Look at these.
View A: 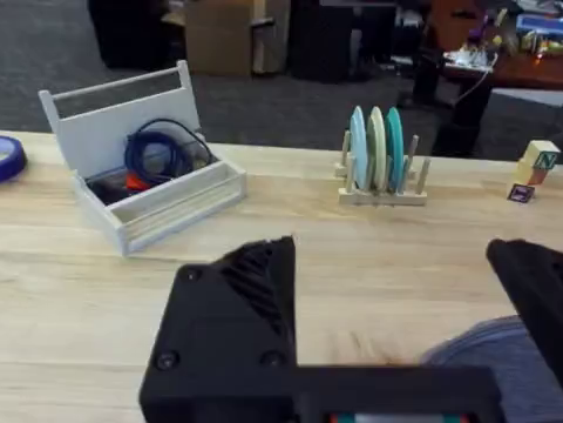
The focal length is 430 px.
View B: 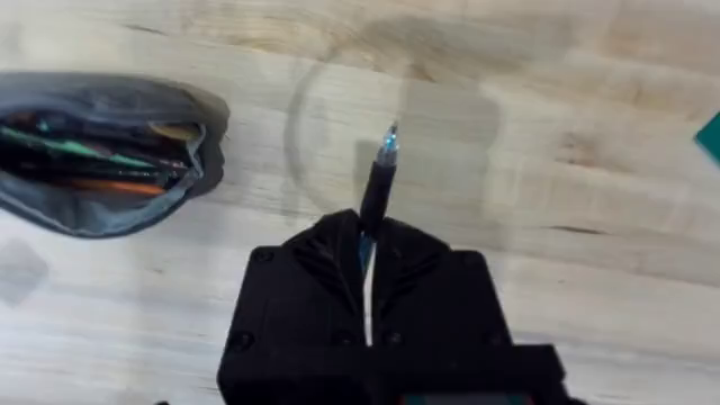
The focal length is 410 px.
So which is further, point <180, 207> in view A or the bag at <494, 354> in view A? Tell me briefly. Point <180, 207> in view A.
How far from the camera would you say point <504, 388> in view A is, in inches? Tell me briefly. 13.4 inches from the camera.
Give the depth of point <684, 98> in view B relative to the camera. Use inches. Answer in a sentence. I'd estimate 13.6 inches.
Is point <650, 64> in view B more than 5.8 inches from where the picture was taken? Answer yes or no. Yes.
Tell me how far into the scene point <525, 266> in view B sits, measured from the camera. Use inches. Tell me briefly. Approximately 15.2 inches.
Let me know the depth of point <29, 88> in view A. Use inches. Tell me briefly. Maybe 113.2 inches.
